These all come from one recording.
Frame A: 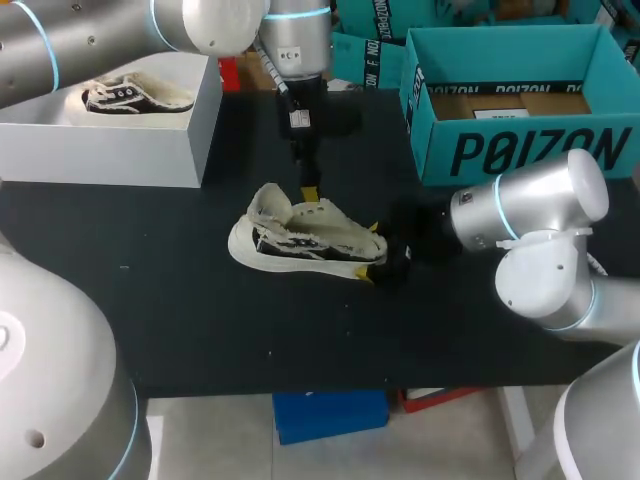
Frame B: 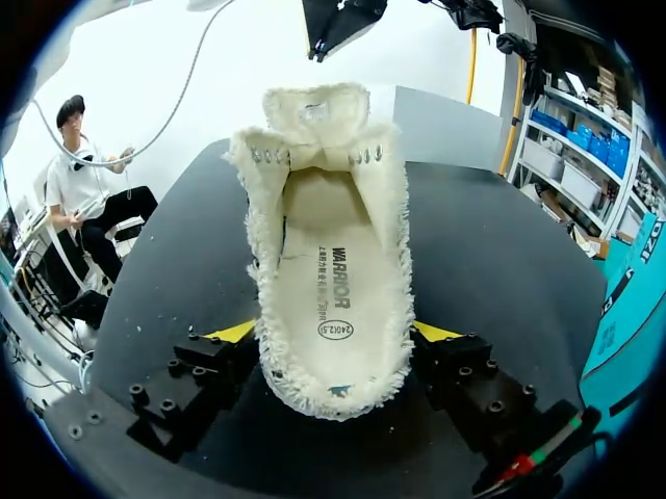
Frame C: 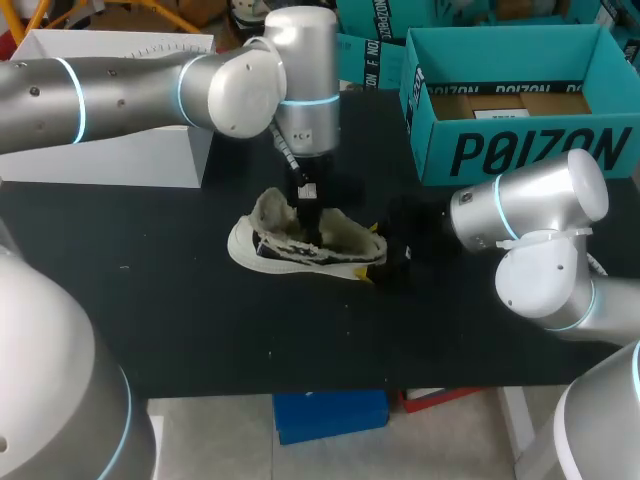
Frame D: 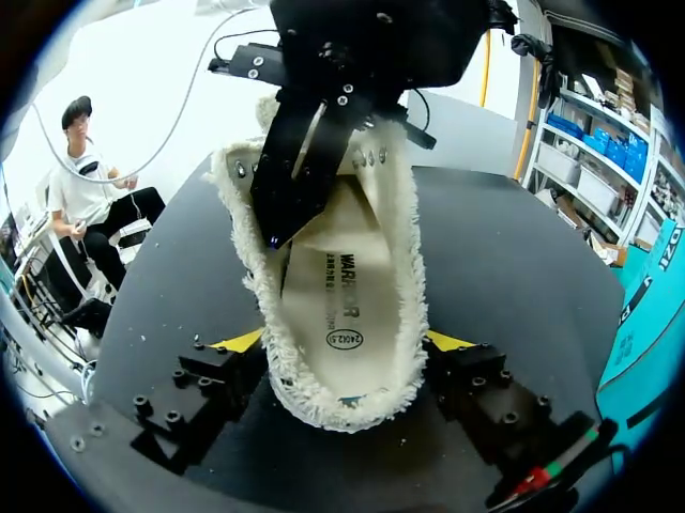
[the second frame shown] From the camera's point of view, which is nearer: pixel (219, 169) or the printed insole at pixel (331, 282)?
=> the printed insole at pixel (331, 282)
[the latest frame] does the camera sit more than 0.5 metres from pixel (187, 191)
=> no
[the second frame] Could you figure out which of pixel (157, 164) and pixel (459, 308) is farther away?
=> pixel (157, 164)
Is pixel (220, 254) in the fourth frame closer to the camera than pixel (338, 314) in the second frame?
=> no
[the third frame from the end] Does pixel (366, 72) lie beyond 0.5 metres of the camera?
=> yes
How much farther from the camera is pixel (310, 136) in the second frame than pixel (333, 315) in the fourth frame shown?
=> 0.038 metres
